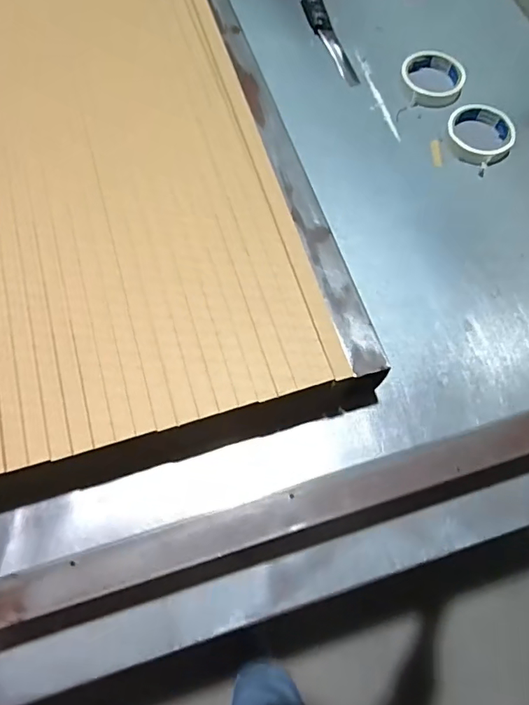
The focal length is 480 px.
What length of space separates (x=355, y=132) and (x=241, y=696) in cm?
82.4

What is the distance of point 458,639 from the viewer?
4.160ft

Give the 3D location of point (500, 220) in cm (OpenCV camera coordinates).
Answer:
(30.5, -17.1, 62.7)

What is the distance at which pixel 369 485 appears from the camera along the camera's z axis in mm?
441

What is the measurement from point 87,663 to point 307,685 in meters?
0.860

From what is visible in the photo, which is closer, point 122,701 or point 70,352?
point 70,352

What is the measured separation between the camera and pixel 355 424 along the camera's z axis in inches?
20.88

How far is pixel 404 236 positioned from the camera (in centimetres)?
61.8

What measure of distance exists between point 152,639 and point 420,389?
1.217 feet

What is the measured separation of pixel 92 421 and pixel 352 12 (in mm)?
724

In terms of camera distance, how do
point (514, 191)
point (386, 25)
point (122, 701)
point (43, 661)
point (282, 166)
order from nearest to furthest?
point (43, 661) < point (282, 166) < point (514, 191) < point (386, 25) < point (122, 701)

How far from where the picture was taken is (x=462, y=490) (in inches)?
19.88

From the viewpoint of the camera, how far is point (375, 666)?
44.80 inches

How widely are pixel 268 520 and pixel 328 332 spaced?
185 millimetres

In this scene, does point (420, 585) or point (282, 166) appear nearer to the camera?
point (282, 166)

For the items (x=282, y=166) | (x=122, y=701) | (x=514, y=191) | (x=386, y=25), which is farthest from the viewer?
(x=122, y=701)

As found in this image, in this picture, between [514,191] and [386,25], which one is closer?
[514,191]

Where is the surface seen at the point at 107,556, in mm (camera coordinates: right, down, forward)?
(-130, 169, 401)

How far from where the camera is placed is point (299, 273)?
50.1 cm

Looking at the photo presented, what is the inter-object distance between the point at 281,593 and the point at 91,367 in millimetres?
282

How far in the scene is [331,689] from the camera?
1.111 m

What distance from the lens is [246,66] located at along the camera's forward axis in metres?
0.603

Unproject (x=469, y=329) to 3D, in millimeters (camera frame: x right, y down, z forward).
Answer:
(244, -27, 575)
